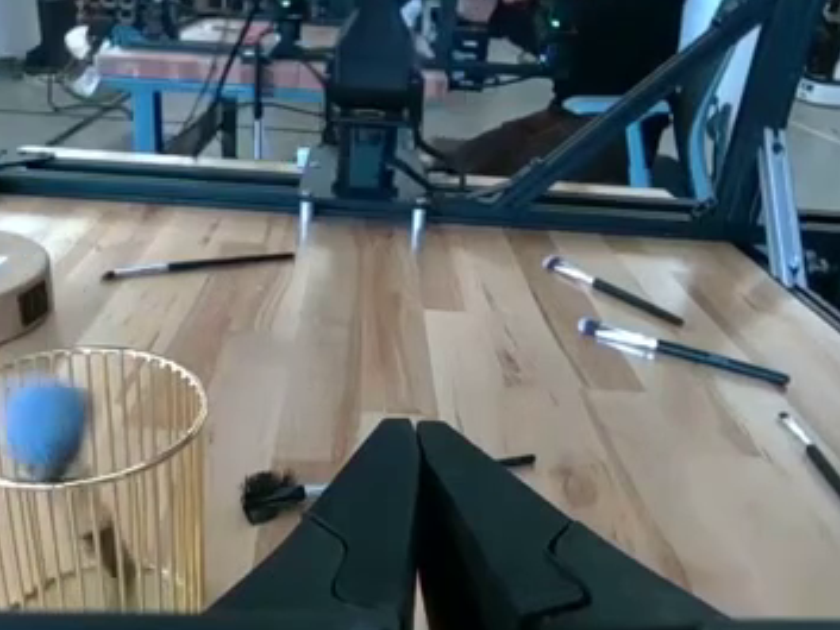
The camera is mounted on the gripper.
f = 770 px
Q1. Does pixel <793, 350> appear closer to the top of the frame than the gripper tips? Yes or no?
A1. yes

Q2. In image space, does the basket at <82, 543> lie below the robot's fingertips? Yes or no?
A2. yes

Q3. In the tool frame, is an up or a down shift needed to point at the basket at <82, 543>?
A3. down

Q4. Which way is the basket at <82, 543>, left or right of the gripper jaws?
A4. left

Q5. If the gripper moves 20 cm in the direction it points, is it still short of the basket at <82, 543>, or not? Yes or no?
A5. no

